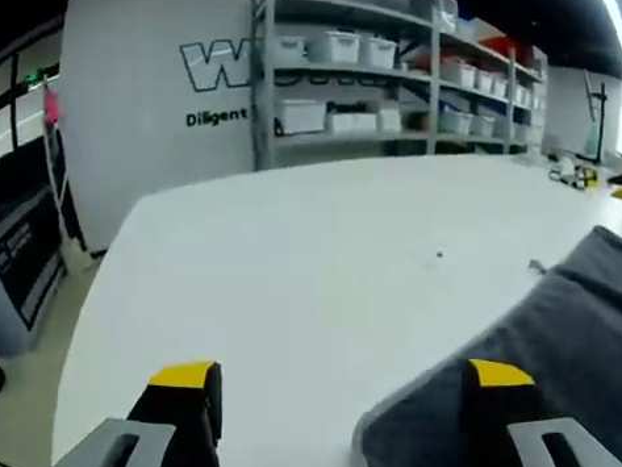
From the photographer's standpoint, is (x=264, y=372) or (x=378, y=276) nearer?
(x=264, y=372)

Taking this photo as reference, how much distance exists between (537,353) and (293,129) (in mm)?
2165

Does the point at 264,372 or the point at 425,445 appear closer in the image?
the point at 425,445

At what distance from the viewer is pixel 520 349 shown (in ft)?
0.59

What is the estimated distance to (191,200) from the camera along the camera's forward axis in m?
0.61

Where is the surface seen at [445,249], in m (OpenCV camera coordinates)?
(0.189, 0.022, 0.363)

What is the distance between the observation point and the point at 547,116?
11.282ft

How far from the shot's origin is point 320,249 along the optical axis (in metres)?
0.38

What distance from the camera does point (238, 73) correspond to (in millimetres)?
2050

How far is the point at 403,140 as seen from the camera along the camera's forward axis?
288.8 cm

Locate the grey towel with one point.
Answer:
[581,355]

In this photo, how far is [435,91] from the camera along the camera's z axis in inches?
82.83

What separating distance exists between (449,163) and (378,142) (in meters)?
2.06

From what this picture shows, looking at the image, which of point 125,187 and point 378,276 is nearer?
point 378,276

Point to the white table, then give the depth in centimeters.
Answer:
[305,257], 36.3 centimeters

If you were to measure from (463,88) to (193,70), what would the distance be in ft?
8.33

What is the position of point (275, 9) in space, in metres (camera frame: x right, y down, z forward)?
(-0.320, -1.722, 1.632)

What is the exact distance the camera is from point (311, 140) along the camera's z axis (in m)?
1.99

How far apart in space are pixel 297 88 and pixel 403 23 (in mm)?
1155
